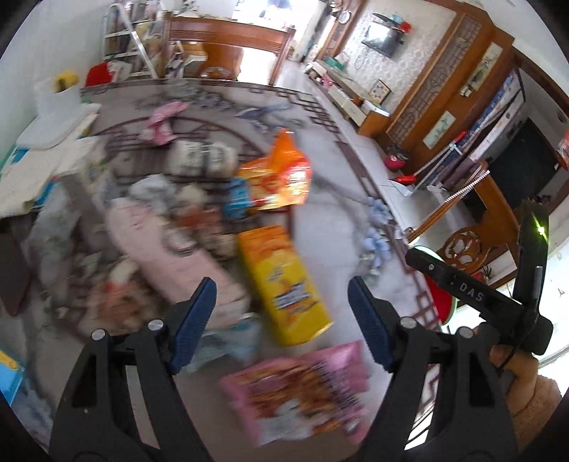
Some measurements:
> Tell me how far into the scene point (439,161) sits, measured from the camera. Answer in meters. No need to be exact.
1.73
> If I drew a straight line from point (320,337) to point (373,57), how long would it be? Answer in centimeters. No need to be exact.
356
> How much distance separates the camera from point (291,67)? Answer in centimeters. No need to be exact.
339
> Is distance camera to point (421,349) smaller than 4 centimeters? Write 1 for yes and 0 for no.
0
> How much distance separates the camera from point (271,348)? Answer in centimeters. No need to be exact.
21
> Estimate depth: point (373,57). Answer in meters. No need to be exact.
2.33
